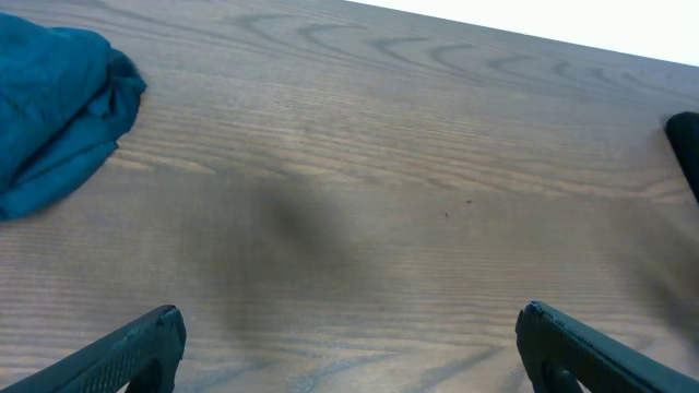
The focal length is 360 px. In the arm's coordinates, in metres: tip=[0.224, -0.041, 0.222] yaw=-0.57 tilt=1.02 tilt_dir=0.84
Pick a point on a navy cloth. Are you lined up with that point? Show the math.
Navy cloth: at (71, 82)
Going straight down, the gripper lands at: (280, 380)
Gap right in the image ~ -0.201 m
Gap up in the image ~ 0.211 m
Image right, in the arm's axes = (cos(yaw), sin(yaw)) = (cos(-0.57), sin(-0.57)) = (0.842, -0.540)
Image up, in the arm's axes = (-sin(yaw), cos(yaw)) = (0.540, 0.842)
Move = gap right * image right + gap up * image up = -0.201 * (0.842, -0.540) + 0.211 * (0.540, 0.842) = (-0.055, 0.286) m
Target = tip + move = (0.224, -0.041) + (-0.055, 0.286) = (0.169, 0.245) m
Distance to move = sqrt((-0.055)**2 + 0.286**2) = 0.291 m
Lined up (within 0.02 m)? 0.291 >= 0.02, so no
